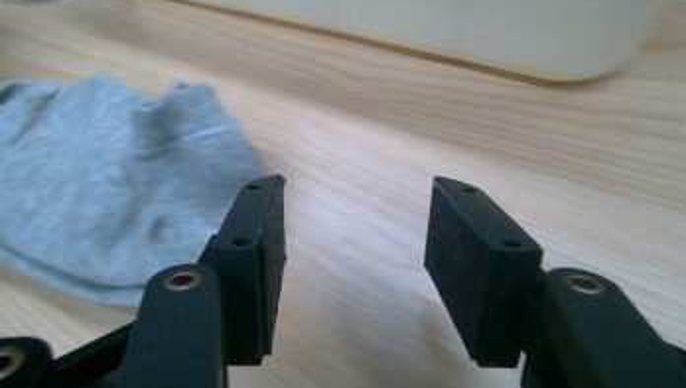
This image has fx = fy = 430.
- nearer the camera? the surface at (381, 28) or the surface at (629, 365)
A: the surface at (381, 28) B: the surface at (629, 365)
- B
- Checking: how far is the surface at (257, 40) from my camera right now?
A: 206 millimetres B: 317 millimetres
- A
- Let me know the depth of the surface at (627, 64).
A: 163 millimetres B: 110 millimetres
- A
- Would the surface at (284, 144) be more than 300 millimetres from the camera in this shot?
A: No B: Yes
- A
